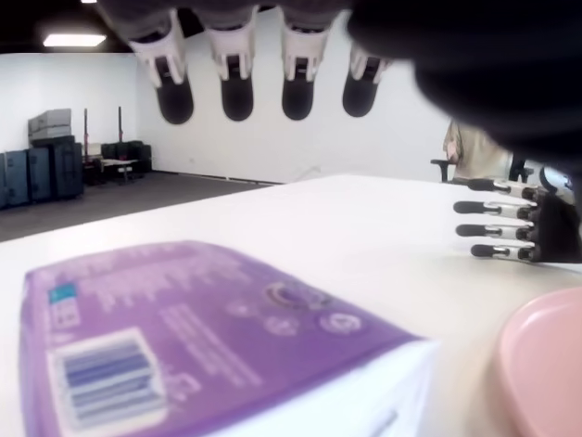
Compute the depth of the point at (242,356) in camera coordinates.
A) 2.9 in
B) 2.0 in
A)
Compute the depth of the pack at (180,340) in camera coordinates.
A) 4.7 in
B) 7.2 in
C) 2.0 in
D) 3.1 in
D)
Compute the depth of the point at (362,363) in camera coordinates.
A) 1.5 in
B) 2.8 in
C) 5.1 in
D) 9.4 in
B)
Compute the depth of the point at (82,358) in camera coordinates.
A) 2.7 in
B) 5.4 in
A)
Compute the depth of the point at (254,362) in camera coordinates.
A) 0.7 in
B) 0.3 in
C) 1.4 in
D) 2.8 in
D)
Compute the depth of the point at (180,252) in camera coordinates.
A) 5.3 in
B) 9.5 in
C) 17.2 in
A)
